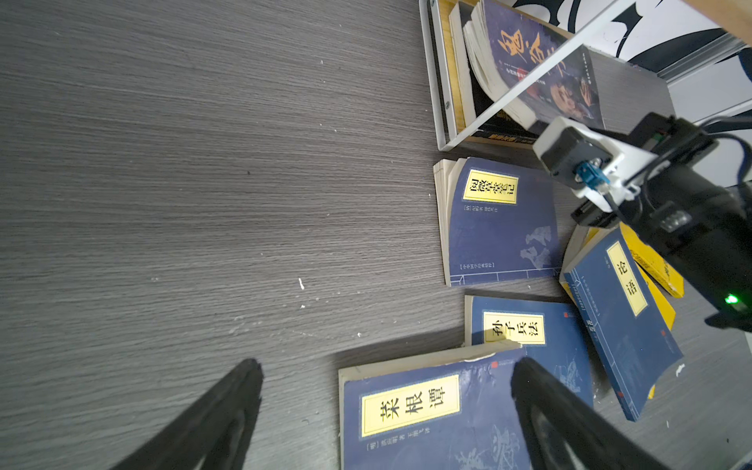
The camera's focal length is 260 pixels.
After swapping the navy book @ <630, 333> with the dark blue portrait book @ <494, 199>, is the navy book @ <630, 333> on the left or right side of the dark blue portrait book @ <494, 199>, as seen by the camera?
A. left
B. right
A. left
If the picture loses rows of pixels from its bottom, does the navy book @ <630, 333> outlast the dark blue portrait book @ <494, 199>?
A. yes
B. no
B. no
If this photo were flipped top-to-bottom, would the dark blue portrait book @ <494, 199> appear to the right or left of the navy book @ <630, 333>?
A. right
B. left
B. left
